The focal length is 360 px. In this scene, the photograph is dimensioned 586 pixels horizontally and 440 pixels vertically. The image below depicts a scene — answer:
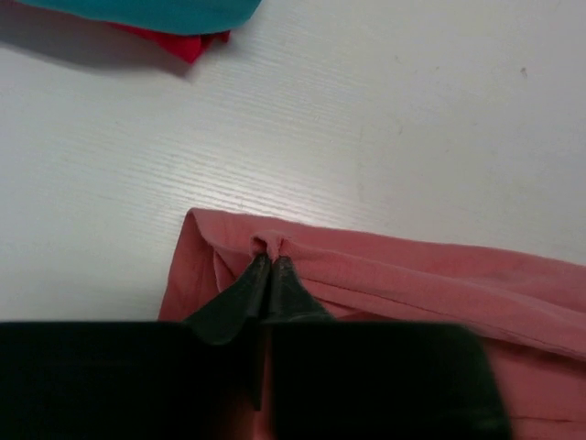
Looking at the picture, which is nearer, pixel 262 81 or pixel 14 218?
pixel 14 218

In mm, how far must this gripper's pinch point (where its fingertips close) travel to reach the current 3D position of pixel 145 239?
112

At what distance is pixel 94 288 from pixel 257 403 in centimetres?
17.6

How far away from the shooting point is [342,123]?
26.6cm

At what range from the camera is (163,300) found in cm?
21.7

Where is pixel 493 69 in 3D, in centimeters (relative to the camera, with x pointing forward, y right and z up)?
(30.6, 17.8, 13.3)

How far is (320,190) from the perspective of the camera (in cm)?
25.5

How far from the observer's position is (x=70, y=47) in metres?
0.226

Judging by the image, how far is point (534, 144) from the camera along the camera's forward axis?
1.009 feet

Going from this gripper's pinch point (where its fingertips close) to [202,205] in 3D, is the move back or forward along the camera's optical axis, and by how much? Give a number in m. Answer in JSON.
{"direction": "forward", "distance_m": 0.085}

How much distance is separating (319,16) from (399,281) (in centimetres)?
20.4

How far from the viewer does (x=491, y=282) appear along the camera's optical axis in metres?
0.253

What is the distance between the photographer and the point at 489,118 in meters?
0.299

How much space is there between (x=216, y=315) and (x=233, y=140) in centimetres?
17.9

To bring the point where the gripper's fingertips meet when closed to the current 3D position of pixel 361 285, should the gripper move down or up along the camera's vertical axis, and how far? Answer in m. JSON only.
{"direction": "down", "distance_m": 0.022}

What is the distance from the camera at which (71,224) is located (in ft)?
0.706

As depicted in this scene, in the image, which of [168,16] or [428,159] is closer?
[168,16]

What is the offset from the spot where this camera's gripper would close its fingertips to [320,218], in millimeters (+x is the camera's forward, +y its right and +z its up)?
(103, 29, 20)

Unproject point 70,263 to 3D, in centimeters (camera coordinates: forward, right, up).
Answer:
(21.3, -12.9, -2.4)

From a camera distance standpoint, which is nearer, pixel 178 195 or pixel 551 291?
pixel 178 195

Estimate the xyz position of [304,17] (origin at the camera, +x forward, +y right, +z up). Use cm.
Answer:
(26.8, 1.4, 15.4)

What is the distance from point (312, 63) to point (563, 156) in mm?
238

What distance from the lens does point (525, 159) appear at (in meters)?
0.303

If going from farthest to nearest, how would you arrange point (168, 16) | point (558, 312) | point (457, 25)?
point (457, 25)
point (558, 312)
point (168, 16)

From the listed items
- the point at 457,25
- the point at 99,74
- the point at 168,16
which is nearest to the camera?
the point at 168,16

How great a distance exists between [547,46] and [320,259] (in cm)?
30.1

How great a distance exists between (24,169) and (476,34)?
0.358m
